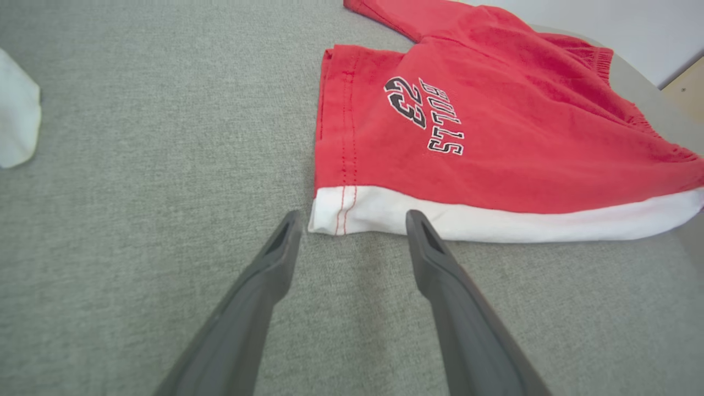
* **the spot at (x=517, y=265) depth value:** 142 millimetres
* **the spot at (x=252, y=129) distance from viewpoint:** 142 millimetres
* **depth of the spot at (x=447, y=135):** 164 millimetres
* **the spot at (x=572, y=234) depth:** 155 millimetres
